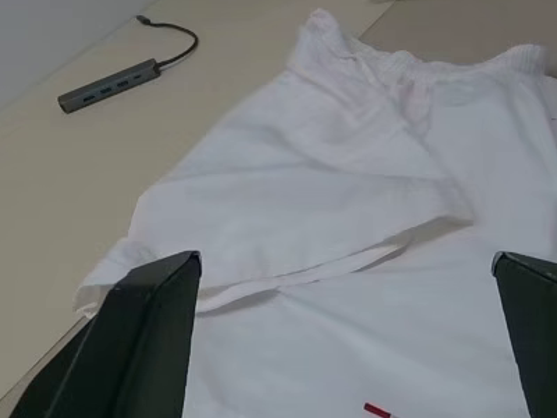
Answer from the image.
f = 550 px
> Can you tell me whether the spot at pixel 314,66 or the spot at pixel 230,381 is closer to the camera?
the spot at pixel 230,381
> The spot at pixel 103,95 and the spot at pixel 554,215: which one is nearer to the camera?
Going with the spot at pixel 554,215.
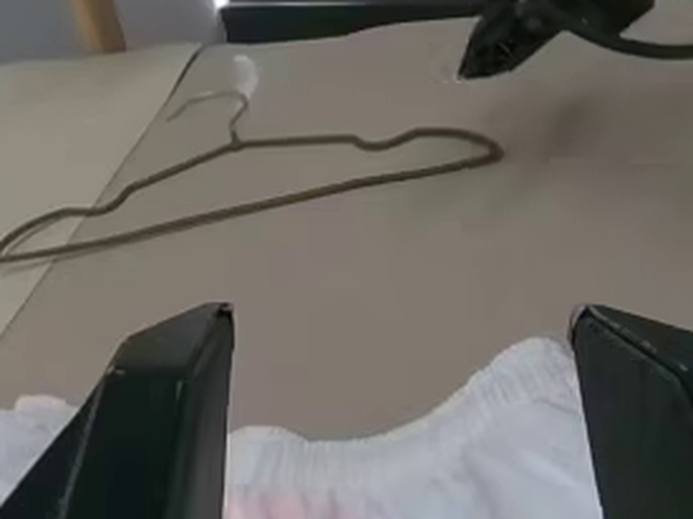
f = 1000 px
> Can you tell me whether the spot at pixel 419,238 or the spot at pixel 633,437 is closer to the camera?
the spot at pixel 633,437
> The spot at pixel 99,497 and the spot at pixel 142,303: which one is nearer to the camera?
Going with the spot at pixel 99,497.
